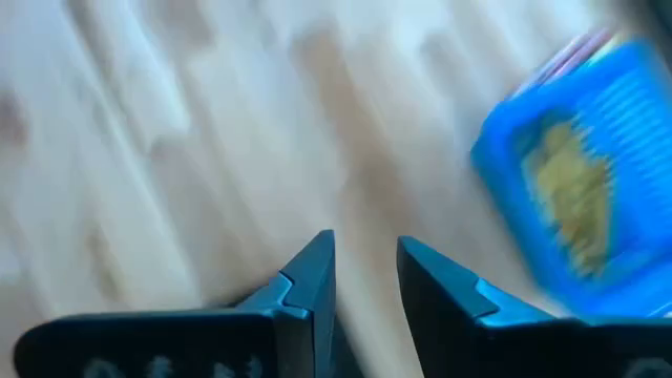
the blue basket located at [612, 95] from fingertips, gripper axes (cm) = right by 18.6 / up by 3.4 / forward by 15.8
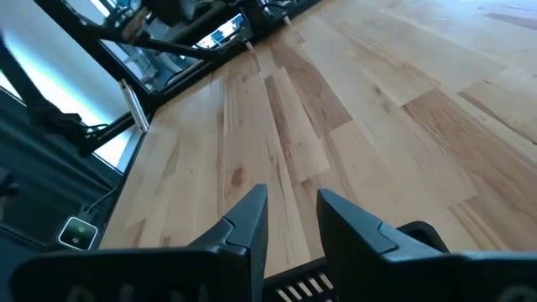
the black basket located at [300, 284] from fingertips, gripper axes (cm) = right by 0.5 / down by 6.9 / forward by 2.1
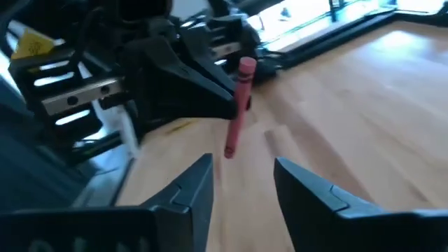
the red crayon located at [248, 63] from fingertips, gripper axes (cm) = left by 0.0 / up by 4.5 / forward by 2.9
